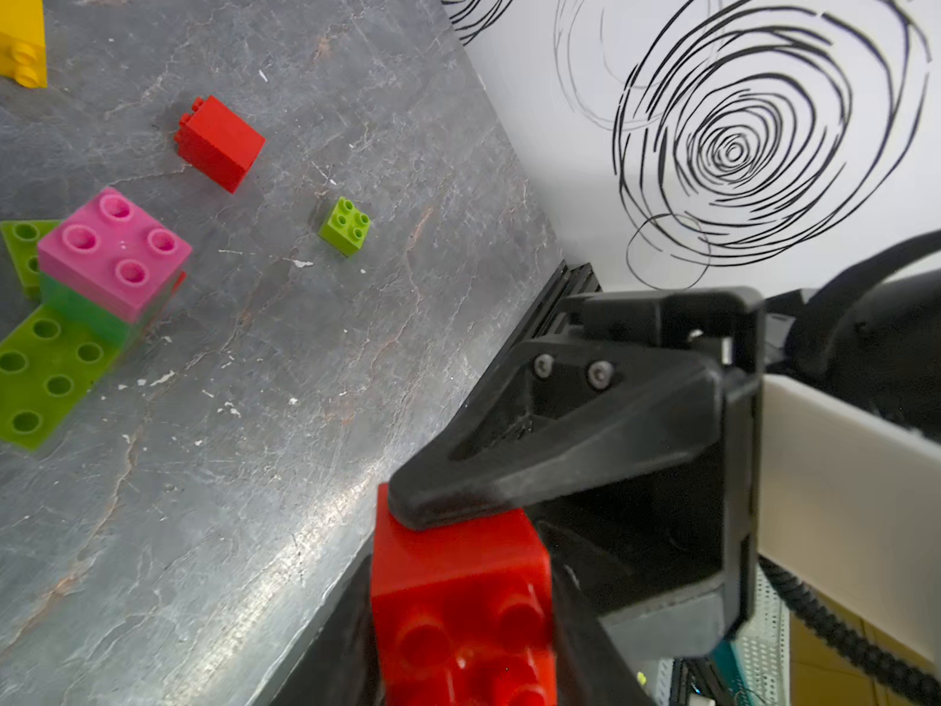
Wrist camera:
Along the camera's depth axis, the long lime brick at [13, 398] relative to the tiny lime brick at [343, 231] is closer.
Sliding the tiny lime brick at [343, 231] over to the long lime brick at [13, 398] would move it in the image in this vertical direction: down.
With respect to the tiny lime brick at [343, 231], the fingertips show up on the right side of the frame.
In order to be centred horizontally, the long lime brick at [13, 398] would have to be shifted to the right.
